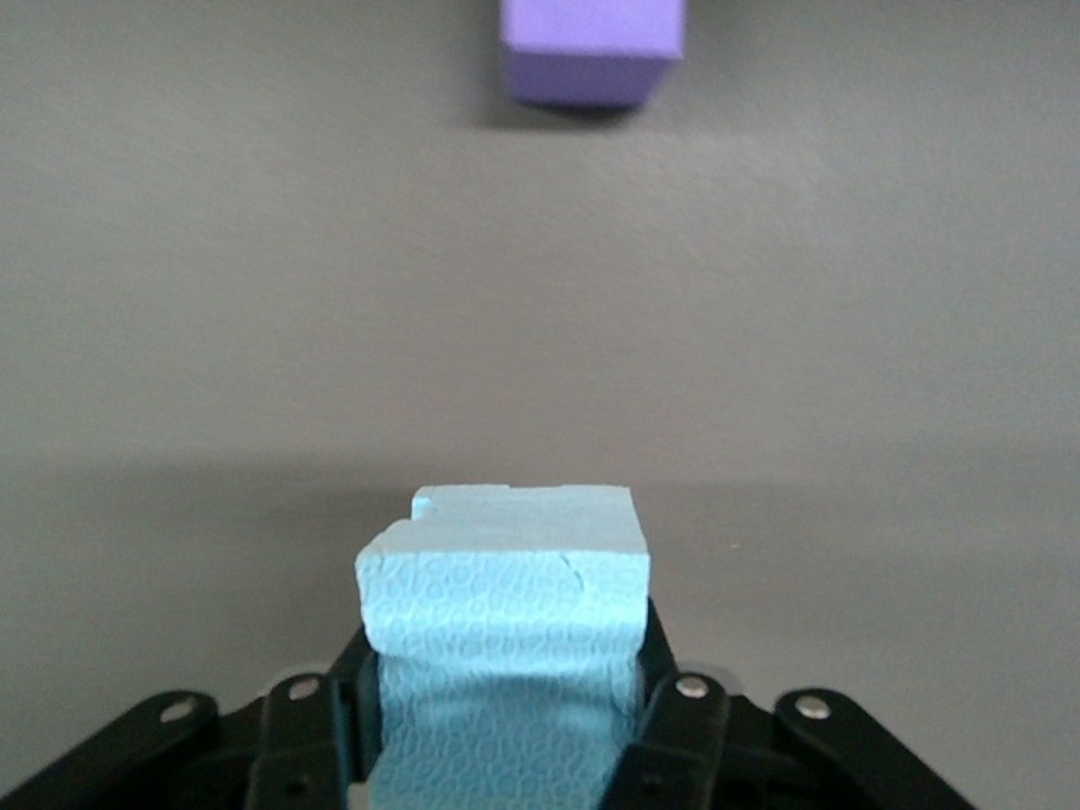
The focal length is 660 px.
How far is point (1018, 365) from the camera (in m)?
0.309
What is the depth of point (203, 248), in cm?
28.4
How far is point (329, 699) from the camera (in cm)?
11.4
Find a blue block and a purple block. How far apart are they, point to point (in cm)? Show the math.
Blue block: pixel (505, 591), depth ~ 12.4 cm
Purple block: pixel (591, 48), depth ~ 23.2 cm
Offset across the image ~ 16.5 cm
Depth offset = 23.2 - 12.4 = 10.8 cm
Total distance = sqrt(offset across the image**2 + depth offset**2) = sqrt(16.5**2 + 10.8**2) = 19.7 cm
